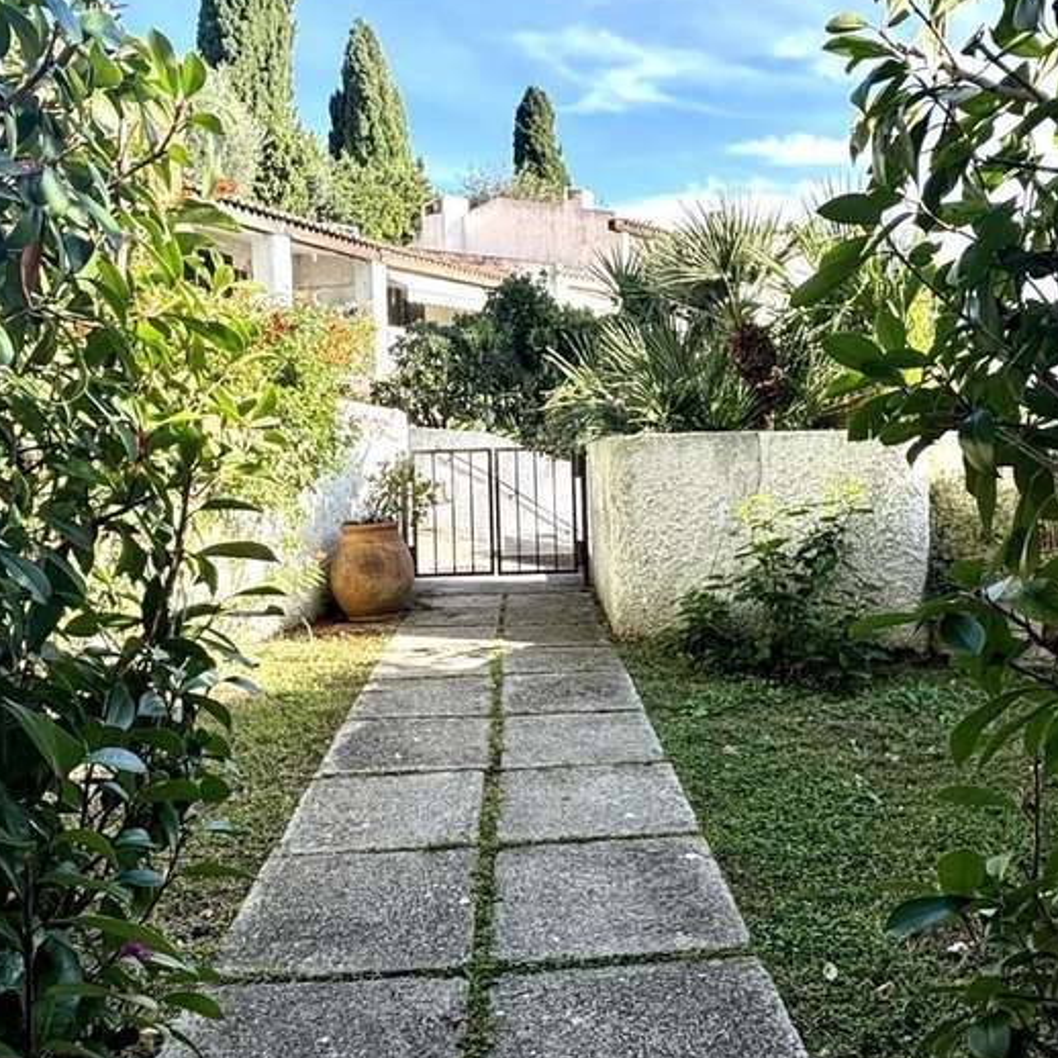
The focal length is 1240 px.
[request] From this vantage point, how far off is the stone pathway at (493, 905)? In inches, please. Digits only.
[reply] 106.9
